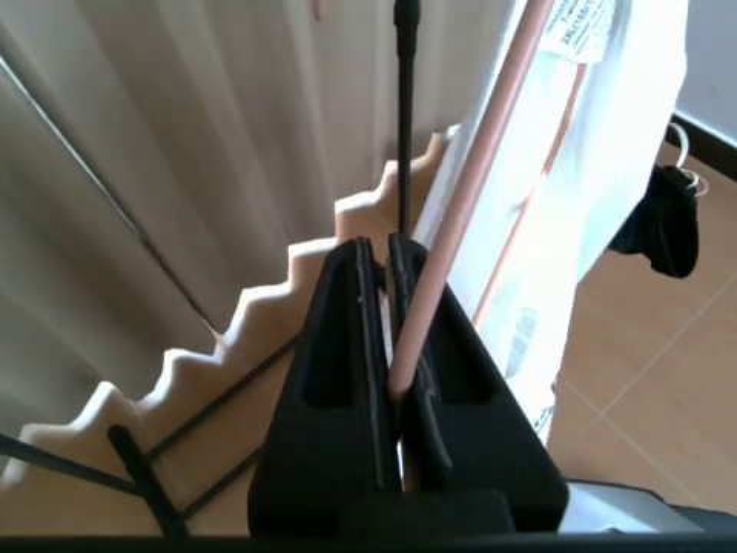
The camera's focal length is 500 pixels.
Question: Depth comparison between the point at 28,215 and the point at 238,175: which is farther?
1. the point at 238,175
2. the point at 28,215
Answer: 1

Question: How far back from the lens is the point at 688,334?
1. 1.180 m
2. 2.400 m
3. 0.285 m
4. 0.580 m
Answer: 1

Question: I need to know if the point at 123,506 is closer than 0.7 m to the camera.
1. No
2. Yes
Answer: 1

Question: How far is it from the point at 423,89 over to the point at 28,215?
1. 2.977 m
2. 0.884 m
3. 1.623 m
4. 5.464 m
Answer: 2

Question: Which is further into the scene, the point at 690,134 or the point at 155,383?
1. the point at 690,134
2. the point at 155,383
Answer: 1

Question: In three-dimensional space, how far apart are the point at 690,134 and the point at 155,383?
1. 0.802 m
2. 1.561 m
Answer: 2

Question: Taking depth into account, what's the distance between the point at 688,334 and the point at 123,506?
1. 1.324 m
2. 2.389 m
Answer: 1

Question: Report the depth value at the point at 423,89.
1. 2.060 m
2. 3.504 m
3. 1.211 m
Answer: 3

